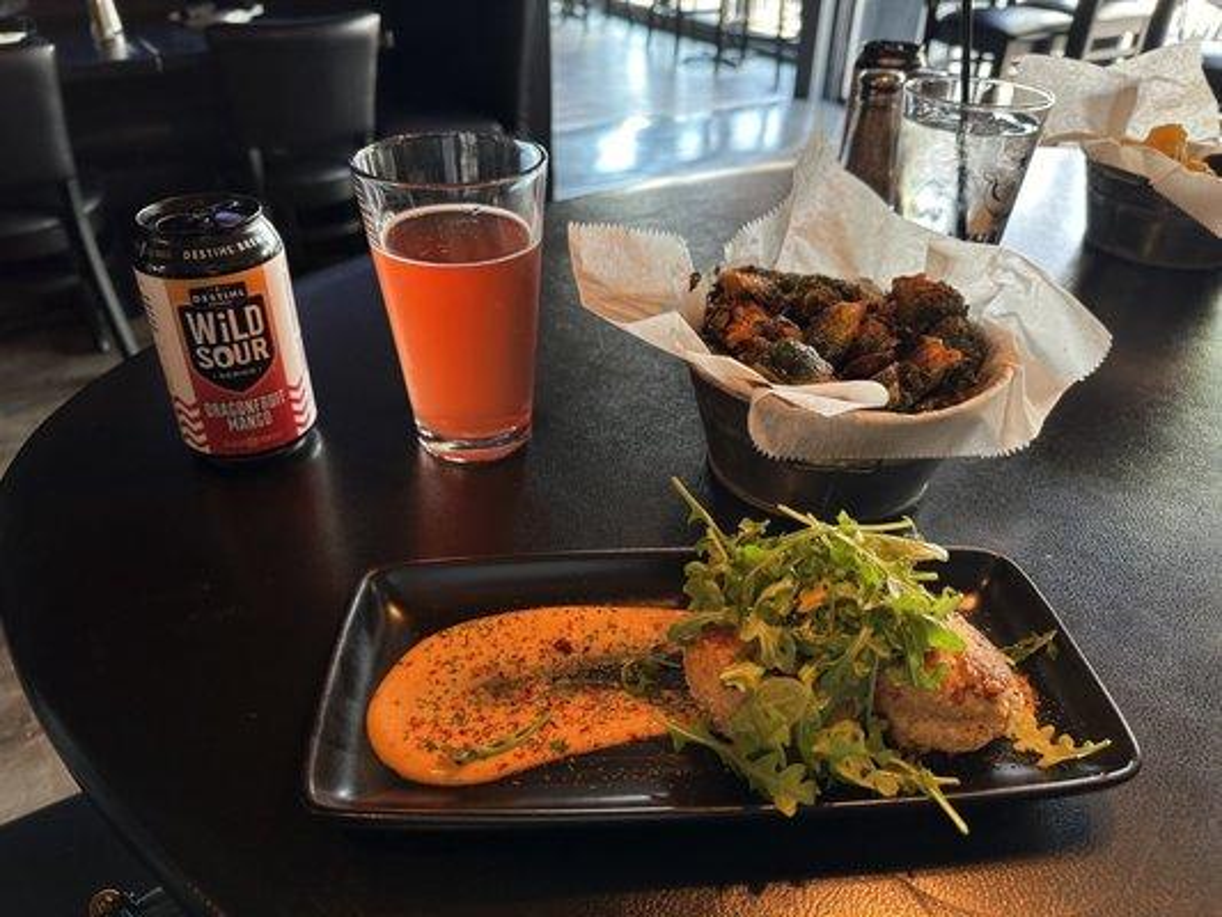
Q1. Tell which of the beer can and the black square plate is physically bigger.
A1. the black square plate

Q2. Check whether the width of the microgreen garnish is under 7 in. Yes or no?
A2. yes

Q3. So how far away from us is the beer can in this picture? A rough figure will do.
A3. approximately 23 in

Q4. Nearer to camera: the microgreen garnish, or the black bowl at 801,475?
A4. the microgreen garnish

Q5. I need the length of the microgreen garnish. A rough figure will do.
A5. approximately 7 in

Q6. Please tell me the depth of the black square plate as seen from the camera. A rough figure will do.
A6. approximately 19 in

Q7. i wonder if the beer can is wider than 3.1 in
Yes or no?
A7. no

